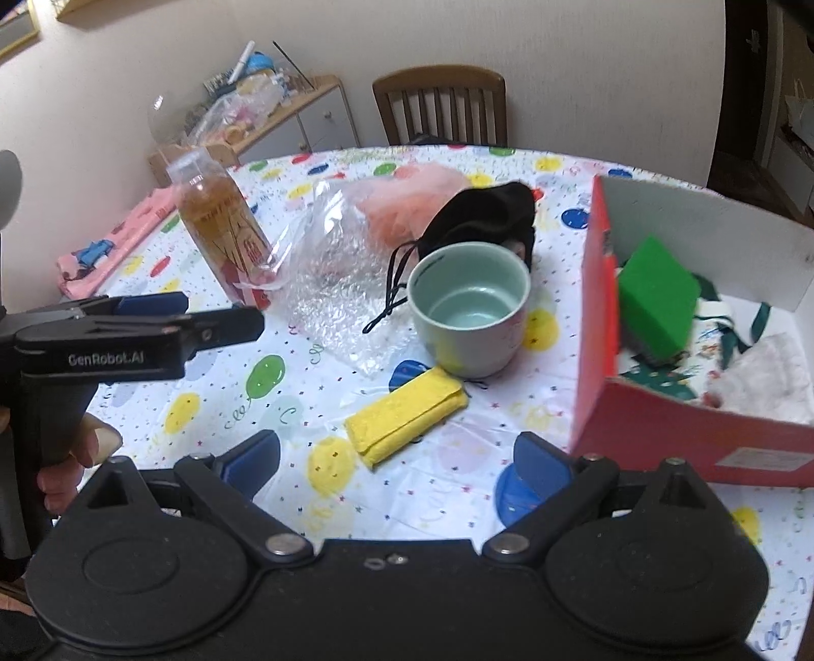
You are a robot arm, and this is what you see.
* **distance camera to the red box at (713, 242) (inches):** 9.8
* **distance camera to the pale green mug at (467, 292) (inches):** 12.1
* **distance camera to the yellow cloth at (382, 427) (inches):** 10.4
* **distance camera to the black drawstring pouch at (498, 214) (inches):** 10.1
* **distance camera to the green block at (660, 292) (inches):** 8.8
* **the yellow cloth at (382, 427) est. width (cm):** 3.8
